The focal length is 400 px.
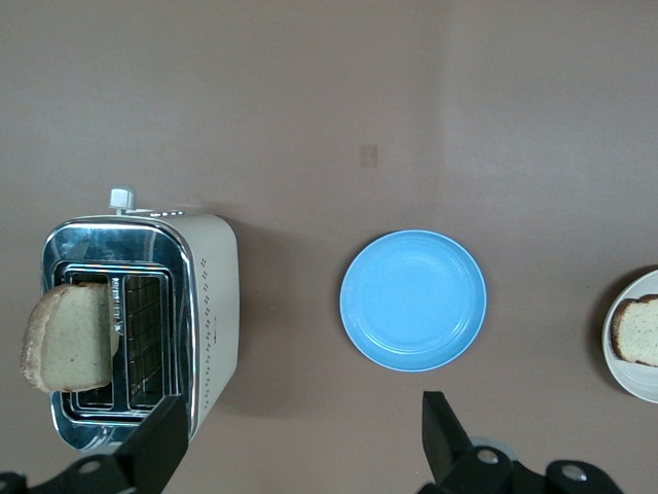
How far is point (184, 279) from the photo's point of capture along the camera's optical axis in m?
0.381

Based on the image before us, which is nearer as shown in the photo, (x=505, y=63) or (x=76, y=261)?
(x=76, y=261)

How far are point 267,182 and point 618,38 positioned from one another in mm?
495

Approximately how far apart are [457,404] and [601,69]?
1.638ft

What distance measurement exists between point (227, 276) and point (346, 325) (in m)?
0.175

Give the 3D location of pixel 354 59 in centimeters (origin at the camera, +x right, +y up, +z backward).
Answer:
(2.9, 25.4, -52.3)

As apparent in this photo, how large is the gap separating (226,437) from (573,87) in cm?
69.5

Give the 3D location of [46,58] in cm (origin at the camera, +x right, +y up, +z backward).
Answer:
(-38.3, 25.9, -53.0)

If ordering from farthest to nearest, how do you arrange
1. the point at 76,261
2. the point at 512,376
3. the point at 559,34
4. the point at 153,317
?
1. the point at 512,376
2. the point at 559,34
3. the point at 153,317
4. the point at 76,261

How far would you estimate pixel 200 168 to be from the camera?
1.792 ft

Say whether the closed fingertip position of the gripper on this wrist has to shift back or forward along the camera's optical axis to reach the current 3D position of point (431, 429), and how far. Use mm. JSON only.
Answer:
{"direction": "back", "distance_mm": 30}

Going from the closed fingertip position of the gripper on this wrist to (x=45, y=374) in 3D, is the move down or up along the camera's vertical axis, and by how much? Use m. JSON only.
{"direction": "down", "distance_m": 0.043}

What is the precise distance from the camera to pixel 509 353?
0.571 meters

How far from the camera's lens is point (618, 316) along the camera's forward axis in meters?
0.543

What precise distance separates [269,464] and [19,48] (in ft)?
2.235

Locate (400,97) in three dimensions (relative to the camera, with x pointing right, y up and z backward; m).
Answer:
(0.091, 0.205, -0.528)

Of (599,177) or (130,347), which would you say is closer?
(130,347)

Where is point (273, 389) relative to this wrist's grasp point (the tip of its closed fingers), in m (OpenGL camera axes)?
(-0.076, -0.141, -0.423)

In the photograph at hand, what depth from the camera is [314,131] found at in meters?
0.537

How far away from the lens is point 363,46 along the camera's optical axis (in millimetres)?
521

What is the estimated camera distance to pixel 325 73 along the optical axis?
1.726 ft

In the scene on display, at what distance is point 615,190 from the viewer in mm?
538

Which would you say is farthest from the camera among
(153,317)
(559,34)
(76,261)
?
(559,34)

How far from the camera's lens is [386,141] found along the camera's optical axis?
1.760ft

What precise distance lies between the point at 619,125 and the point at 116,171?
2.248 feet

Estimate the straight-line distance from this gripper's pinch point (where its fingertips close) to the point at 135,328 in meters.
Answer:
0.303

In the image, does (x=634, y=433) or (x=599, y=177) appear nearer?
(x=599, y=177)
